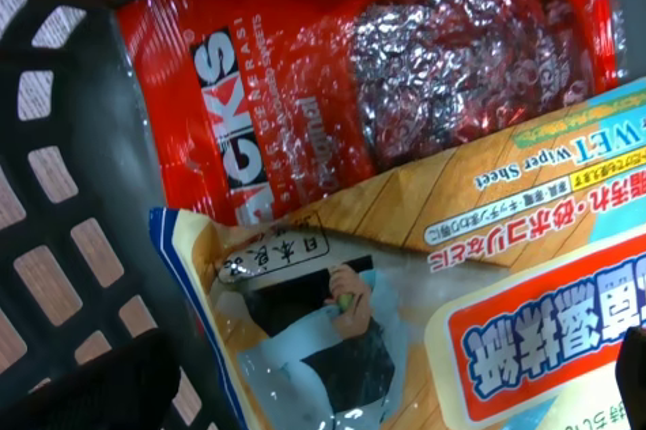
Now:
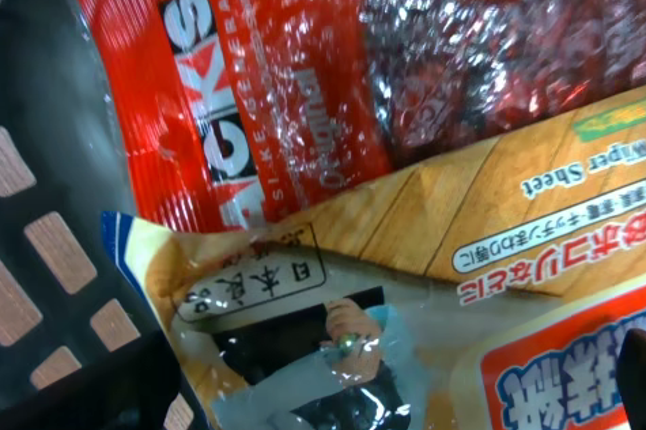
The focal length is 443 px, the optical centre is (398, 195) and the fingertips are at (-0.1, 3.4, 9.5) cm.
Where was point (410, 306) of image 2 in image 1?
[392, 271]
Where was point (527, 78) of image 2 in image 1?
[480, 103]
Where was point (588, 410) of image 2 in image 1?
[538, 367]
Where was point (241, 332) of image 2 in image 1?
[264, 292]
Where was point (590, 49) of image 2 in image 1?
[529, 81]
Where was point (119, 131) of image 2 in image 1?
[153, 148]
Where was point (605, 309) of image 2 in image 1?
[545, 279]
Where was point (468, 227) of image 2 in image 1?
[434, 211]
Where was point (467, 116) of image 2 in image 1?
[434, 132]
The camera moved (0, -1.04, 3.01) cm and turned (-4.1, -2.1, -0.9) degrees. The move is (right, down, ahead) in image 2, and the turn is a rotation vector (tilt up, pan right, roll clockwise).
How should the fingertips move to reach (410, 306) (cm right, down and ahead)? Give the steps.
Same point in image 1: (392, 271)
Lens distortion: small
Corrected for the turn = (392, 271) rotated by (4.1, 2.1, 0.9) degrees = (407, 239)
Shift in y = 239 - 306 = -67 px
Pixels from centre = 239 - 195 = 44 px
Depth = (focal length * move down - pixels from centre * move ahead) / shift = (443 * (-1.04) - 44 * 3.01) / (-67) = (-460.72 - 132.44) / (-67) = -593.16 / (-67) = 8.9 cm
Right of the camera = (x - centre x) * depth / focal length = (410 - 398) * 8.9 / 443 = 0.2 cm
Down from the camera = (y - centre y) * depth / focal length = (306 - 195) * 8.9 / 443 = 2.2 cm
Offset = (right, down, depth) - fingertips = (0.2, 2.2, 8.9) - (-0.1, 3.4, 9.5) = (0.3, -1.2, -0.6) cm
Between the fingers? maybe
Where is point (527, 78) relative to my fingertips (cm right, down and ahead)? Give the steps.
Same point in image 1: (480, 103)
Lens distortion: small
Corrected for the turn = (480, 103) rotated by (4.1, 2.1, 0.9) degrees = (500, 70)
Shift in x = 500 - 527 = -27 px
Pixels from centre = 500 - 398 = 102 px
Depth = (focal length * move right - pixels from centre * move ahead) / shift = (443 * 0 - 102 * 3.01) / (-27) = (0 - 307.02) / (-27) = -307.02 / (-27) = 11.4 cm
Right of the camera = (x - centre x) * depth / focal length = (527 - 398) * 11.4 / 443 = 3.3 cm
Down from the camera = (y - centre y) * depth / focal length = (78 - 195) * 11.4 / 443 = -3.0 cm
Offset = (right, down, depth) - fingertips = (3.3, -3.0, 11.4) - (-0.1, 3.4, 9.5) = (3.4, -6.4, 1.9) cm
Between the fingers? no
